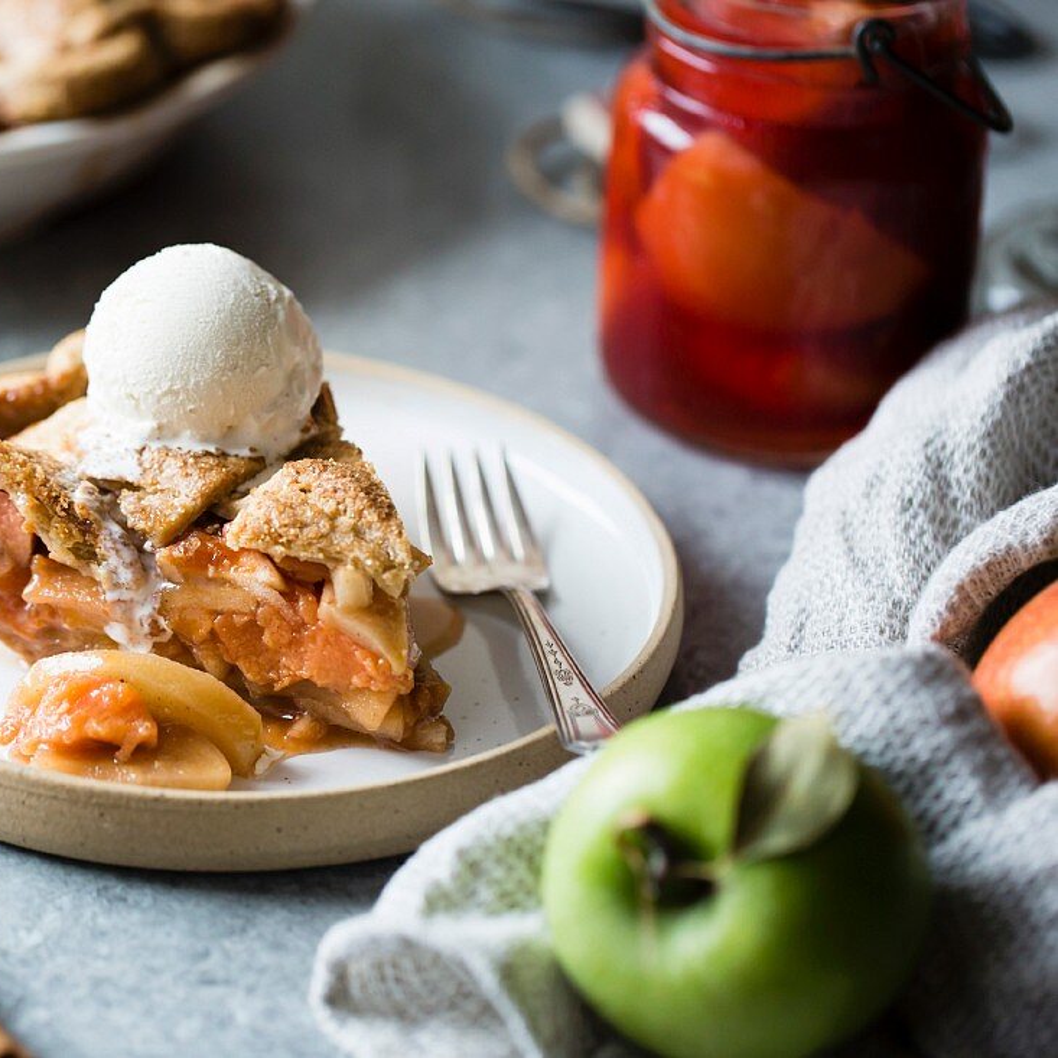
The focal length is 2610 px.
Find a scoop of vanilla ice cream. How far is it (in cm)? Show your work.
Location: (201, 357)
Edge pixels: (84, 347), (322, 368)
Span in pixels = √((322 - 84)² + (368 - 347)²) = 239 px
Real span ≈ 5.4 cm
Distance = focal length × real span / span in pixels = 2610 × 5.4 / 239 = 59.0 cm
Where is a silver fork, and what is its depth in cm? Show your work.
Location: (514, 579)
Edge pixels: (435, 455), (599, 744)
Span in pixels = √((599 - 435)² + (744 - 455)²) = 332 px
Real span ≈ 7.9 cm
Distance = focal length × real span / span in pixels = 2610 × 7.9 / 332 = 62.1 cm
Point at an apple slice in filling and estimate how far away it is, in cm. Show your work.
Location: (132, 720)
Edge pixels: (7, 707), (261, 739)
Span in pixels = √((261 - 7)² + (739 - 707)²) = 256 px
Real span ≈ 5.4 cm
Distance = focal length × real span / span in pixels = 2610 × 5.4 / 256 = 55.1 cm
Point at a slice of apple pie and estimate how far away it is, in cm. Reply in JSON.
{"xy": [173, 543], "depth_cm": 57.3}
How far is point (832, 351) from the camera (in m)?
0.66
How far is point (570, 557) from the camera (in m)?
0.63
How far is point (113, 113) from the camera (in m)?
0.75
